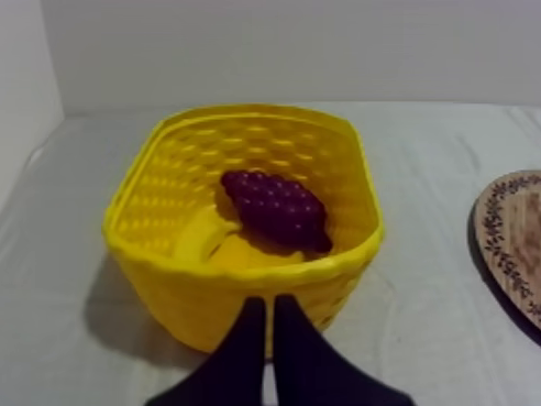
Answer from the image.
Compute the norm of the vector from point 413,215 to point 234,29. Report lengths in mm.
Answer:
About 423 mm.
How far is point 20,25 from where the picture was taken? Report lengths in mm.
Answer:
About 558 mm.
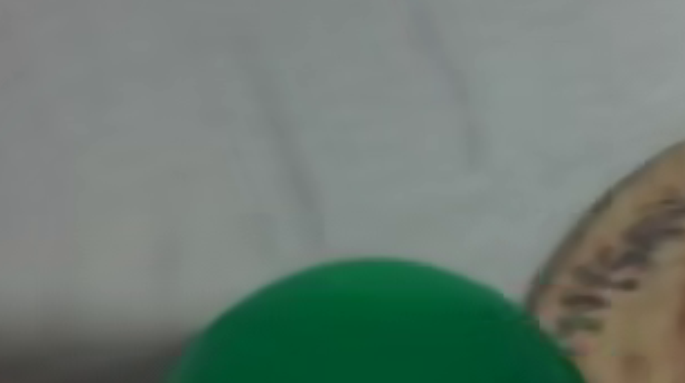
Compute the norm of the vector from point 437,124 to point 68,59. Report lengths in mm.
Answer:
About 197 mm.
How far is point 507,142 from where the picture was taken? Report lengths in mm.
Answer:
About 404 mm.
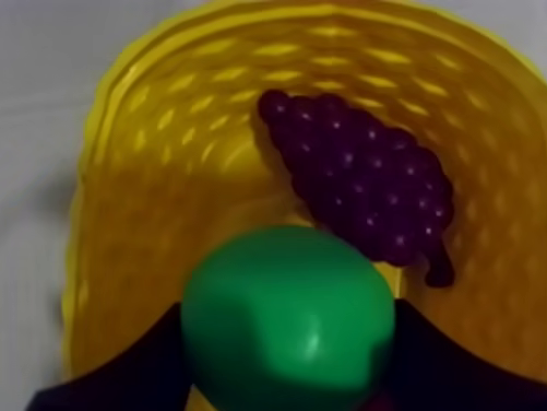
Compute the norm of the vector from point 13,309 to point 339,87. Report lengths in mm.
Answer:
About 300 mm.
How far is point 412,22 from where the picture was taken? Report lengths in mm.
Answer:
About 173 mm.
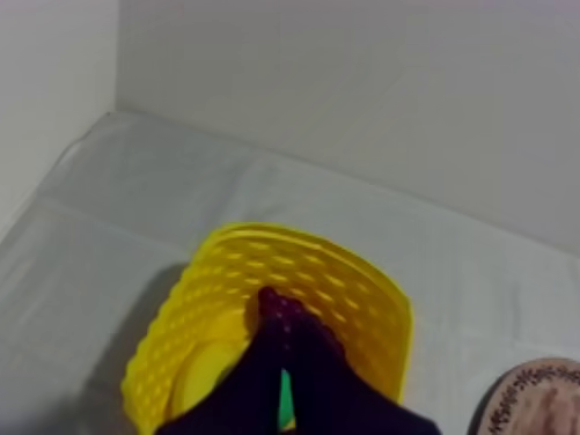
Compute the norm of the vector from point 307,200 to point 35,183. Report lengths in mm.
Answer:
About 378 mm.
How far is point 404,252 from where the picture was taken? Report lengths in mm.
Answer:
About 595 mm.
